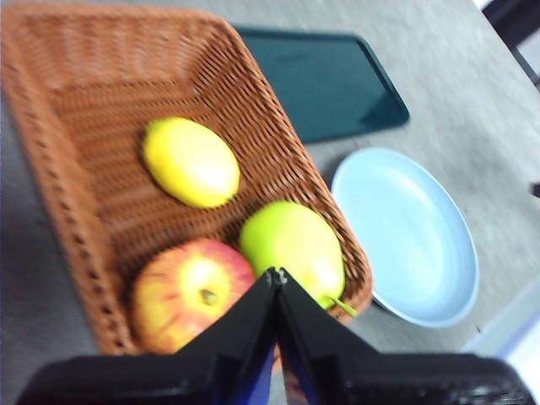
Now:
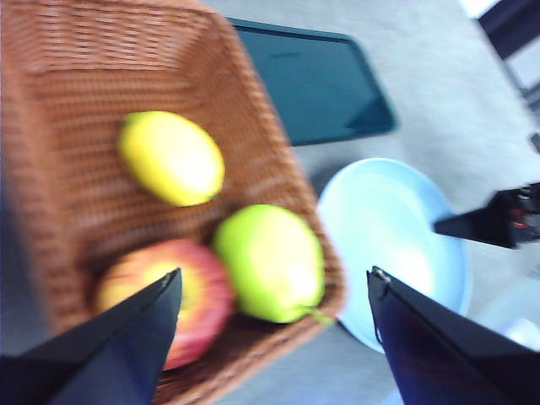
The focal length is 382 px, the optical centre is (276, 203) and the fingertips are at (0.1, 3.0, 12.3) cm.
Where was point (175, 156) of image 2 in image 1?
[195, 160]
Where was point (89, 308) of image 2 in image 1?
[124, 307]
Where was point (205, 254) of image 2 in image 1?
[231, 251]
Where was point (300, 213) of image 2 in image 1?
[319, 209]
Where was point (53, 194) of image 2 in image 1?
[81, 202]
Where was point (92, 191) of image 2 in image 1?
[118, 197]
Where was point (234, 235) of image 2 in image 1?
[258, 233]
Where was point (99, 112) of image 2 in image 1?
[119, 123]
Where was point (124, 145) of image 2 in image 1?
[146, 153]
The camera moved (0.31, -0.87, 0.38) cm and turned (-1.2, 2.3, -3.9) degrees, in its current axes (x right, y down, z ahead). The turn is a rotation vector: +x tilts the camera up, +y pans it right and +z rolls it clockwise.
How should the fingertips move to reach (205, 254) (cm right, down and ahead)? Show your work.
Match in image 1: (231, 251)
Lens distortion: small
With the camera's turn undone = (231, 251) rotated by (1.2, -2.3, 3.9) degrees = (213, 239)
Parallax in y = 239 − 254 = -15 px
Pixels from centre = 239 − 203 = 36 px
Depth = (focal length × move down − pixels from centre × move ahead) ÷ parallax = (382 × (-0.87) − 36 × 0.38) ÷ (-15) = (-332.34 − 13.68) ÷ (-15) = -346.02 ÷ (-15) = 23.1 cm
Right of the camera = (x − centre x) × depth ÷ focal length = (205 − 276) × 23.1 ÷ 382 = -4.3 cm
Down from the camera = (y − centre y) × depth ÷ focal length = (254 − 203) × 23.1 ÷ 382 = 3.1 cm
Offset = (right, down, depth) − fingertips = (-4.3, 3.1, 23.1) − (0.1, 3.0, 12.3) = (-4.4, 0.1, 10.8) cm
Is that point where the fingertips would close? no
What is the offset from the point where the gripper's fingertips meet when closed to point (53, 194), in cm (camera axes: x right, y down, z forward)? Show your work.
Match in image 1: (81, 202)
Lens distortion: small
With the camera's turn undone = (81, 202) rotated by (1.2, -2.3, 3.9) degrees = (62, 180)
Parallax in y = 180 − 194 = -14 px
Pixels from centre = 180 − 203 = -23 px
Depth = (focal length × move down − pixels from centre × move ahead) ÷ parallax = (382 × (-0.87) − (-23) × 0.38) ÷ (-14) = (-332.34 − (-8.74)) ÷ (-14) = -323.6 ÷ (-14) = 23.1 cm
Right of the camera = (x − centre x) × depth ÷ focal length = (53 − 276) × 23.1 ÷ 382 = -13.5 cm
Down from the camera = (y − centre y) × depth ÷ focal length = (194 − 203) × 23.1 ÷ 382 = -0.5 cm
Offset = (right, down, depth) − fingertips = (-13.5, -0.5, 23.1) − (0.1, 3.0, 12.3) = (-13.6, -3.5, 10.8) cm
Is that point where the fingertips would close? no
